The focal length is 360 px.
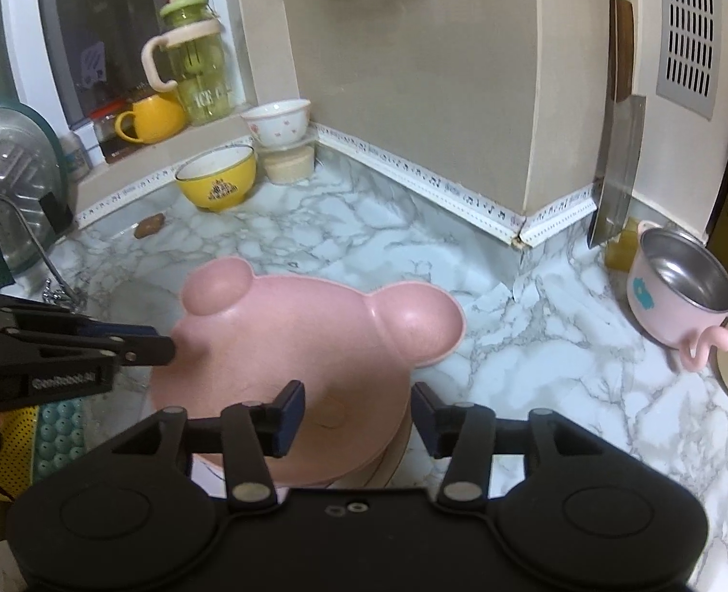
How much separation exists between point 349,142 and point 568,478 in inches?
21.17

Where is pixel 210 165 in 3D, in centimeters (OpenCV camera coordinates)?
(-26.5, -22.7, 55.4)

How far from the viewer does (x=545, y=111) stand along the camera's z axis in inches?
9.43

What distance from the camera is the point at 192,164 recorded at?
20.99 inches

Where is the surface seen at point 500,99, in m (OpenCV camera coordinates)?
(0.116, -0.167, 0.257)

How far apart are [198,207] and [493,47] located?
513 mm

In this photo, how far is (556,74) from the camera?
220 mm

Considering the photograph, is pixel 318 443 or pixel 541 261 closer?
pixel 318 443

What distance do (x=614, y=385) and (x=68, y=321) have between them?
406mm

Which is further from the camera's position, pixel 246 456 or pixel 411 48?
pixel 411 48

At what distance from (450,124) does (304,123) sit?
11.03 inches

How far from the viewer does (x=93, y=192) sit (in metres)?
0.474

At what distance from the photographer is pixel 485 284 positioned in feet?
1.158

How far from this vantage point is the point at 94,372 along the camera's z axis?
0.403 ft

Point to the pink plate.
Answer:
(289, 343)

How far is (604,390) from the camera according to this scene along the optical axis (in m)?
0.246

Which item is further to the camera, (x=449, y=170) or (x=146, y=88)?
(x=146, y=88)

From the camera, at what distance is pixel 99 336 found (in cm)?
15.7
